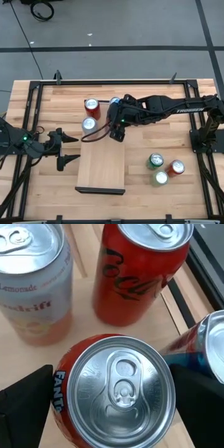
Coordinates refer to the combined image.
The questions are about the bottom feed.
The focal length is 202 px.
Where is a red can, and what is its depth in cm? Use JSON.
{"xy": [137, 267], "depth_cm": 13.8}
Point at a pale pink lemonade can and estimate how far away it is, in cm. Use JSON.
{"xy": [18, 276], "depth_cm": 11.4}
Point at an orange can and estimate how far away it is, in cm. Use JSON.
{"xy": [113, 392], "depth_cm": 9.1}
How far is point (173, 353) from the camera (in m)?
0.125
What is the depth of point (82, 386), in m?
0.090
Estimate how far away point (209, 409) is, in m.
0.074
